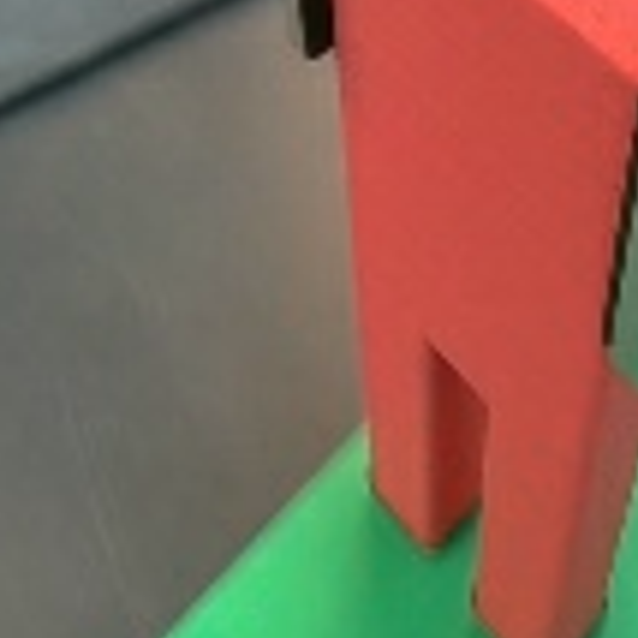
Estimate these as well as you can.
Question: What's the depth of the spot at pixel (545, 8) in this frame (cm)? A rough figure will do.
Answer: 11 cm.

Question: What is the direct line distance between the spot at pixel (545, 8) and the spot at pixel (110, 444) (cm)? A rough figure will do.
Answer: 25 cm.

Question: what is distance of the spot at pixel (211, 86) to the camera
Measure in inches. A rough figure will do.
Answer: 16 in.

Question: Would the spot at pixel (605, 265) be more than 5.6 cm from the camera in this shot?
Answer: Yep.

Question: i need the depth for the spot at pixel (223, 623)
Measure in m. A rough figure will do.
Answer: 0.24 m.

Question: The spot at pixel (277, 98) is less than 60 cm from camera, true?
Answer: Yep.

